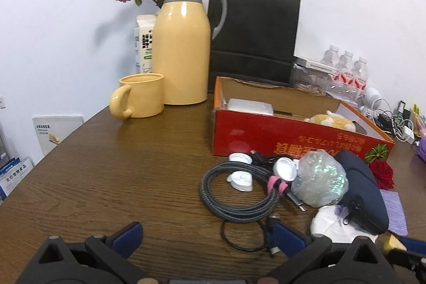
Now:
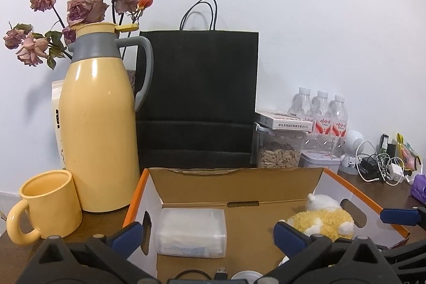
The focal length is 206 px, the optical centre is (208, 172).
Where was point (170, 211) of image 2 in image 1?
[236, 100]
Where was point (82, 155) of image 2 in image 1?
[172, 62]
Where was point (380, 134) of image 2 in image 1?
[398, 100]
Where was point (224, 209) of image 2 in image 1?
hidden
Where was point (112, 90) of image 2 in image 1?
[198, 24]
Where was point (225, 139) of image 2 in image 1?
[271, 70]
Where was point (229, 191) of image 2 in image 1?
[272, 102]
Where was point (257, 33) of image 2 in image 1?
[299, 0]
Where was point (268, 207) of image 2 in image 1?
[298, 118]
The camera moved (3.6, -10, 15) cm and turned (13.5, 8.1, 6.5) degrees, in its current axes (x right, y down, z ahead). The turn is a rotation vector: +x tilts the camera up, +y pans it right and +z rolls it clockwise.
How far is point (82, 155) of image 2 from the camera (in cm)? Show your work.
In image 1: (172, 62)
Lens distortion: too large to triangulate
Depth ≈ 26.7 cm
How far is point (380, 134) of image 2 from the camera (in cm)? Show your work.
In image 1: (398, 100)
Lens distortion: too large to triangulate
Depth ≈ 55.5 cm
